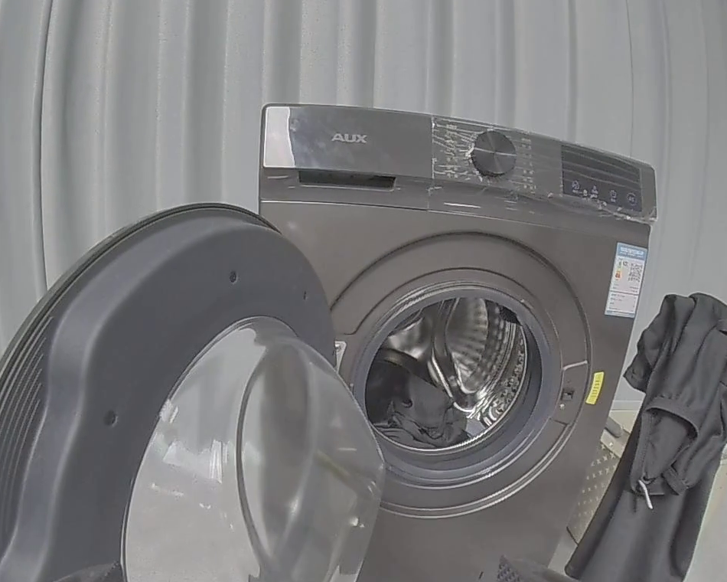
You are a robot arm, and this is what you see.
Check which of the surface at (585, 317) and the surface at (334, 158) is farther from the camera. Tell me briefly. The surface at (585, 317) is the more distant one.
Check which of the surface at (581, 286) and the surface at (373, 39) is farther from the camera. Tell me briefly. The surface at (373, 39) is the more distant one.
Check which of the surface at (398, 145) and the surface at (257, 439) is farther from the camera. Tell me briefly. The surface at (398, 145) is the more distant one.
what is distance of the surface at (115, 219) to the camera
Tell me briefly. It's about 0.946 meters away.
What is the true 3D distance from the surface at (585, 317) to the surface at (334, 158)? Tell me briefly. About 0.436 meters.
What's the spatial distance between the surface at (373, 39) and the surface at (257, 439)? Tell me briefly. I get 1.107 meters.
